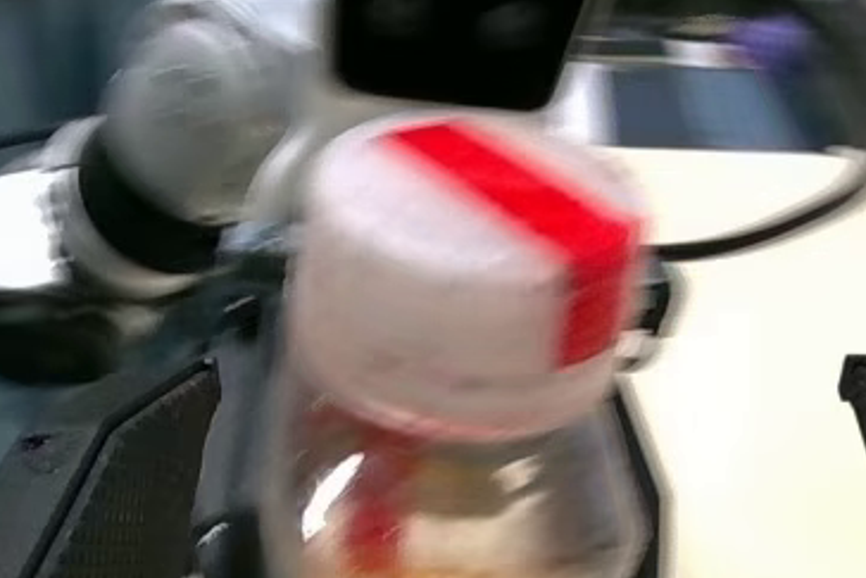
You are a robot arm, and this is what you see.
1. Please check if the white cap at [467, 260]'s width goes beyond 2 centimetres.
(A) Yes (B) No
A
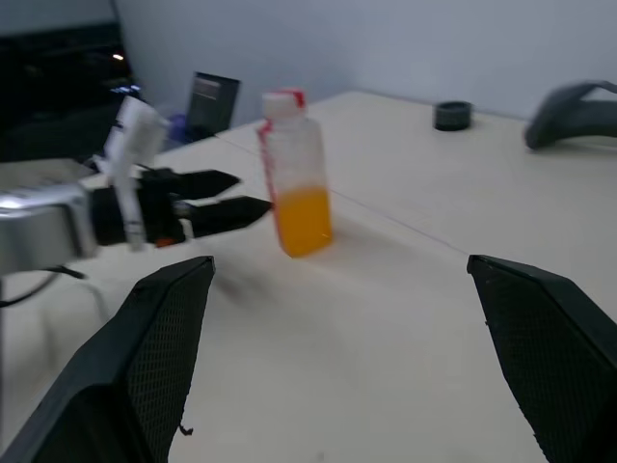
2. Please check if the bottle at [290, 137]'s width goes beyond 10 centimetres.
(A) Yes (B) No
B
